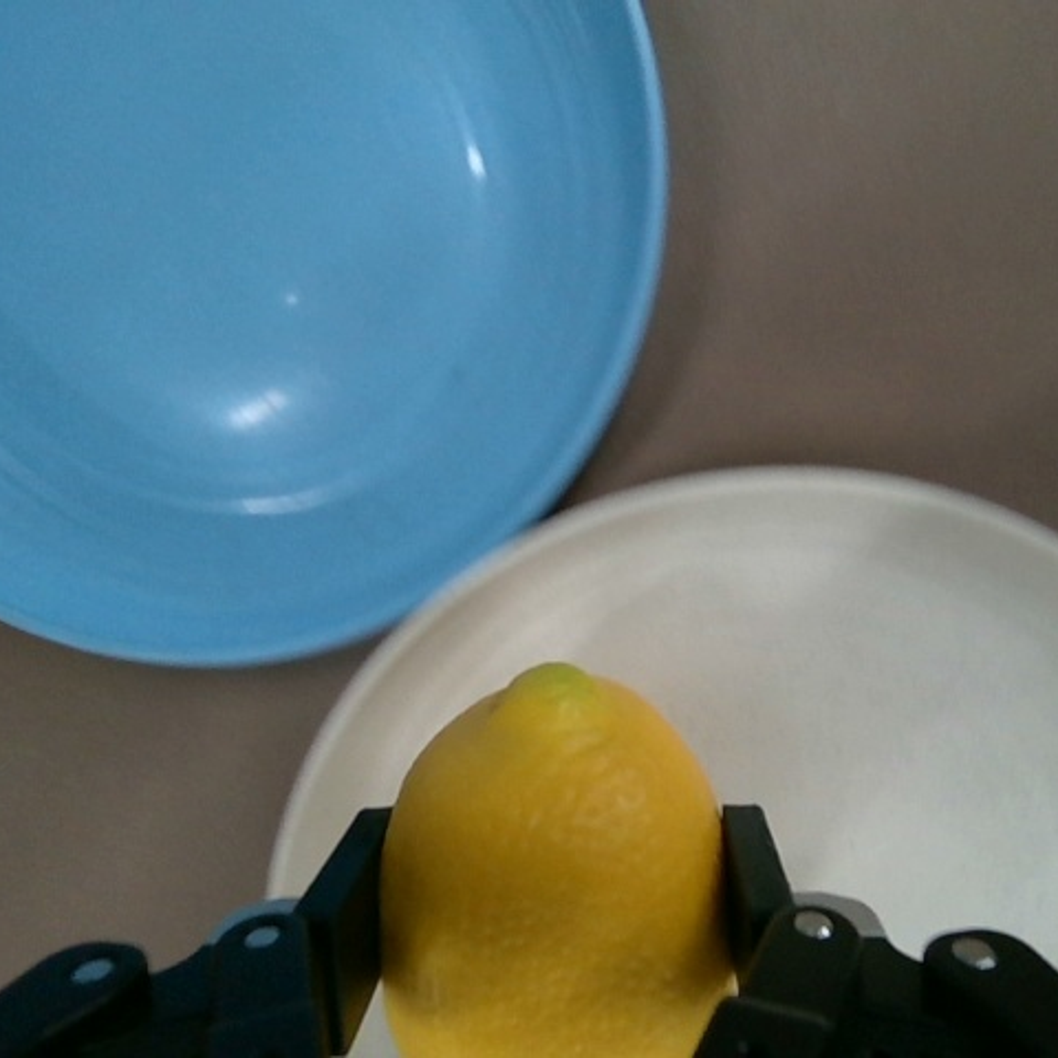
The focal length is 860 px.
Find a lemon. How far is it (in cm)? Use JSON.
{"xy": [549, 860], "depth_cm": 12.5}
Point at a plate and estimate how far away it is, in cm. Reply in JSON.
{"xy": [975, 737], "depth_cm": 19.5}
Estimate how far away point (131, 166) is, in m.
0.18
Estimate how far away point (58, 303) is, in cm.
18.6
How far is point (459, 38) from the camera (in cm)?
17.8
